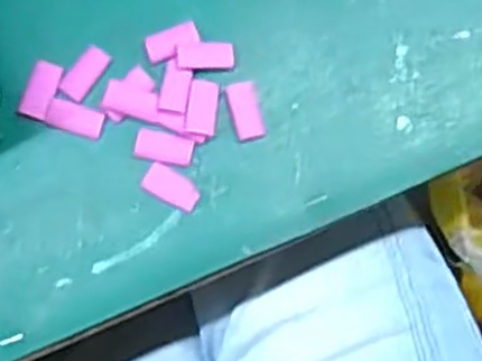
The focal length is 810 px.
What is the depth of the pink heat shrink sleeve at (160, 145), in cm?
35.3
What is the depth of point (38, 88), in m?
0.36
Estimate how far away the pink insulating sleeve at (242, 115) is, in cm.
35.6
